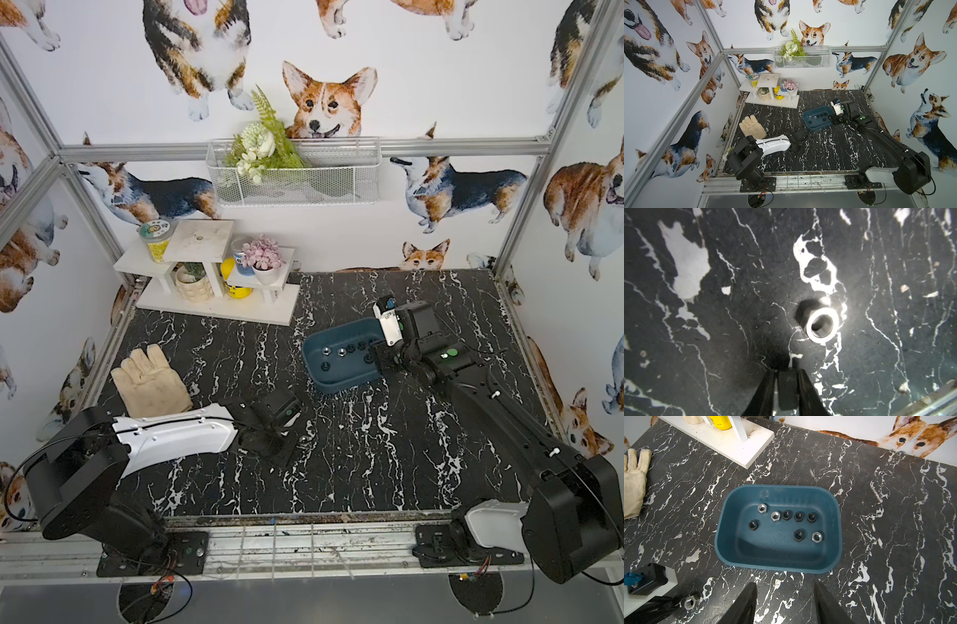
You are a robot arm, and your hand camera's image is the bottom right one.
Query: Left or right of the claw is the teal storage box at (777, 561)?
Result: left
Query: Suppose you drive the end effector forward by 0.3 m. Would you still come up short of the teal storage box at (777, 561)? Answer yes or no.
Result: no
